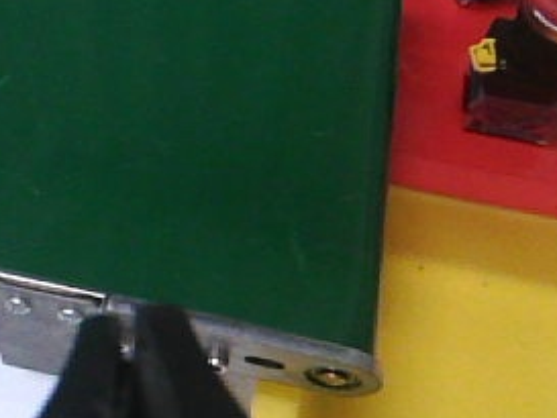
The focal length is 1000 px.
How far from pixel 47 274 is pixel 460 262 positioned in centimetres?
16.4

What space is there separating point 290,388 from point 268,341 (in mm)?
40

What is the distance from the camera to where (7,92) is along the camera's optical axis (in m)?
0.309

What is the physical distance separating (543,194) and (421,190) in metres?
0.042

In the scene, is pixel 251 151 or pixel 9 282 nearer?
pixel 9 282

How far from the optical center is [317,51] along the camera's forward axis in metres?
0.336

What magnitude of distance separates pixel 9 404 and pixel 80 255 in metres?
0.078

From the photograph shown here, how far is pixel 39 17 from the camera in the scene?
12.72 inches

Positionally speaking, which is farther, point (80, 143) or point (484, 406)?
point (484, 406)

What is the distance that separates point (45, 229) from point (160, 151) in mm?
44

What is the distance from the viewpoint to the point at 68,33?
32.2 centimetres

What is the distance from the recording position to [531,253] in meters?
0.380

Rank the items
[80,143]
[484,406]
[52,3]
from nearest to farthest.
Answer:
[80,143]
[52,3]
[484,406]

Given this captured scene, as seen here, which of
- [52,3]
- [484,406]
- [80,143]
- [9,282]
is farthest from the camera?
[484,406]

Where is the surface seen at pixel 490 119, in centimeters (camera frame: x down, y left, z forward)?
(-3.5, -8.1, 40.4)

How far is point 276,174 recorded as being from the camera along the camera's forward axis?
312mm

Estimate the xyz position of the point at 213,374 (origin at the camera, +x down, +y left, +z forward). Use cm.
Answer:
(1.6, 0.6, 9.8)

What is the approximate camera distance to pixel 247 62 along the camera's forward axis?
32.9 cm

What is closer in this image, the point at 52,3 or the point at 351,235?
the point at 351,235

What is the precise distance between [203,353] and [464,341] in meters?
0.281

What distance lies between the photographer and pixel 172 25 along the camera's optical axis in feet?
1.086

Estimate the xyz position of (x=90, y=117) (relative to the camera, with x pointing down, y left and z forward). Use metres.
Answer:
(-0.028, 0.058, 0.310)

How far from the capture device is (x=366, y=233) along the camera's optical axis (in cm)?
30.8
